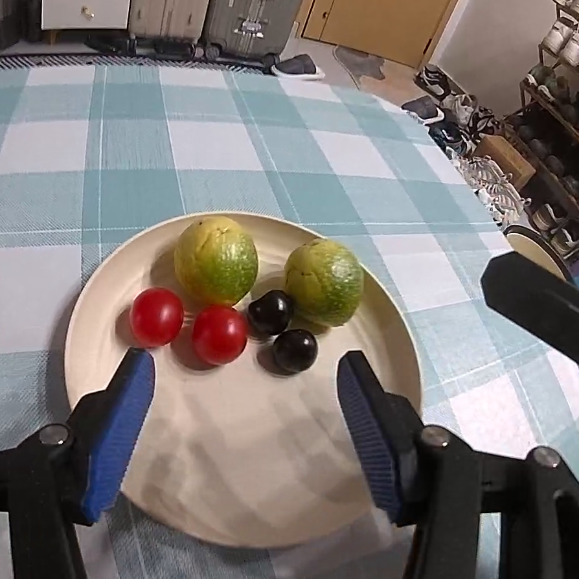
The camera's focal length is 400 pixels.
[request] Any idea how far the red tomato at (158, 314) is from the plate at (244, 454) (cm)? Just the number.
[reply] 9.8
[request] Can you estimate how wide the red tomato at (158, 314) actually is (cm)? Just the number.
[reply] 3.2
